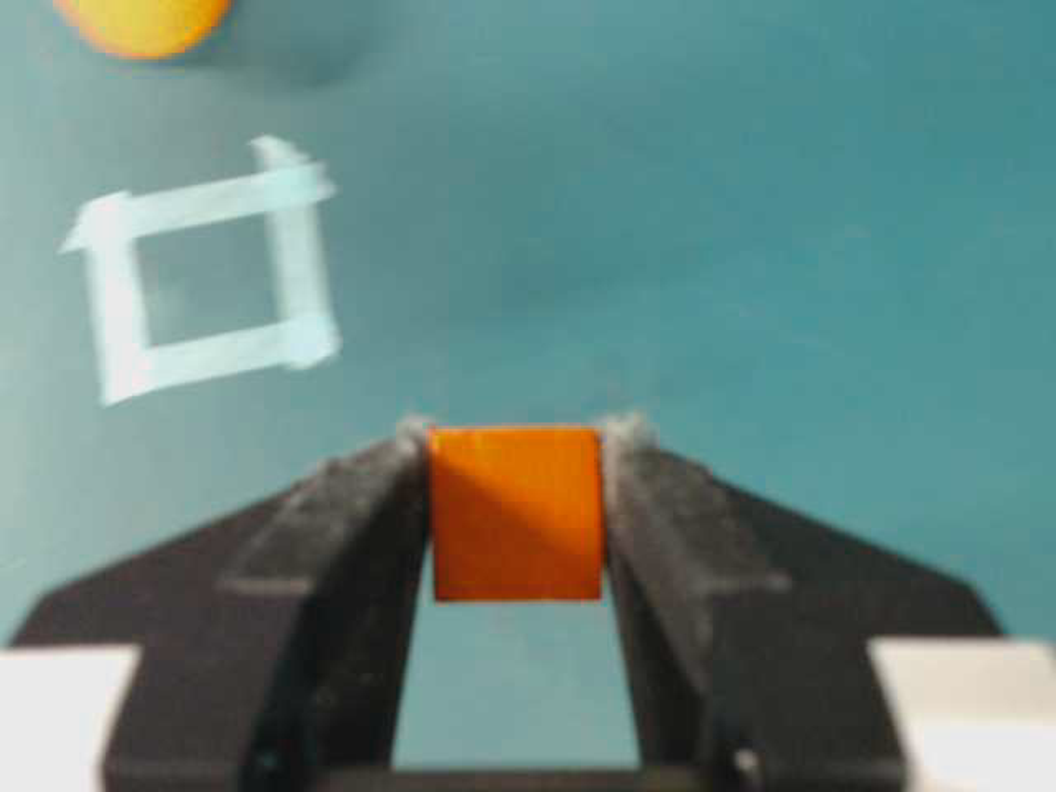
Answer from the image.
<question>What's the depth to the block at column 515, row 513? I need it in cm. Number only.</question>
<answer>15</answer>
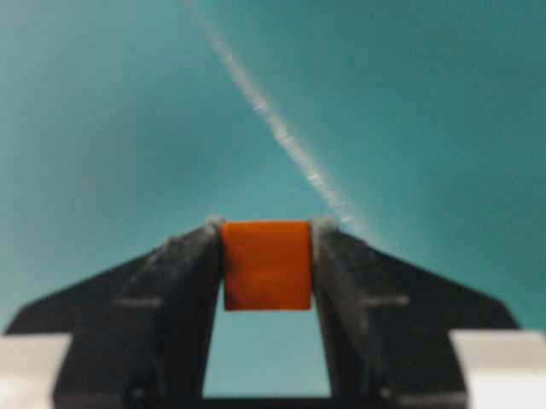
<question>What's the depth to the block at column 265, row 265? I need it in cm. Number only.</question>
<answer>15</answer>
